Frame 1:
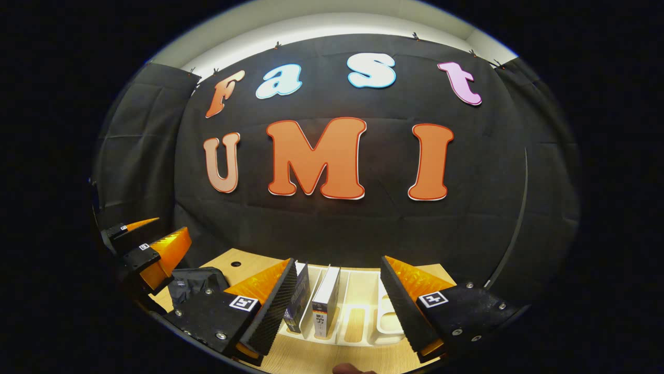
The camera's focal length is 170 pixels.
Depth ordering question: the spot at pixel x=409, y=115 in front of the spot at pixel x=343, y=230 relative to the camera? yes
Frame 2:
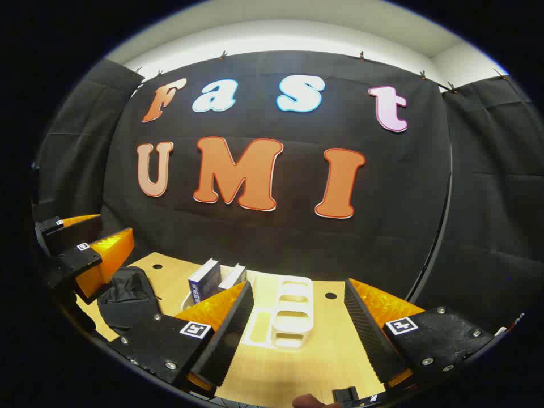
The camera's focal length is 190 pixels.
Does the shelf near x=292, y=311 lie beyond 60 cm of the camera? no
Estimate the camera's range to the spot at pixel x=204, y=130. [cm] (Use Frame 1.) 65.7
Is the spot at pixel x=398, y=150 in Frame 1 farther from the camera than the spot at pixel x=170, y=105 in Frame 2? no
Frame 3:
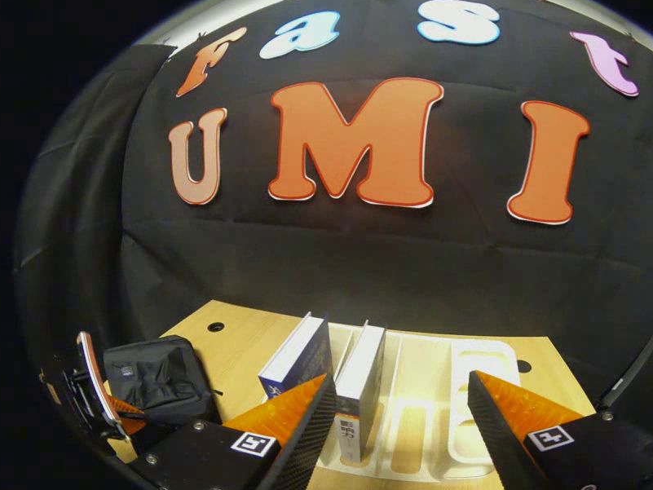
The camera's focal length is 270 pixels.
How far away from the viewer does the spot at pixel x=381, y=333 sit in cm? 32.0
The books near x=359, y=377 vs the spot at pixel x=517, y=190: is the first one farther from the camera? no
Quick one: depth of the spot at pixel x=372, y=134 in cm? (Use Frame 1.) 50.5
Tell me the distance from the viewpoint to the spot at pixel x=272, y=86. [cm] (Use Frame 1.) 56.2
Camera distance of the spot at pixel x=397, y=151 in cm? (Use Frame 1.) 50.3
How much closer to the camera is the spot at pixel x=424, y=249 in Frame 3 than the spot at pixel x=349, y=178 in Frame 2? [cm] 11.0
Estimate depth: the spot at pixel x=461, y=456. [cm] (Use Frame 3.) 16.1
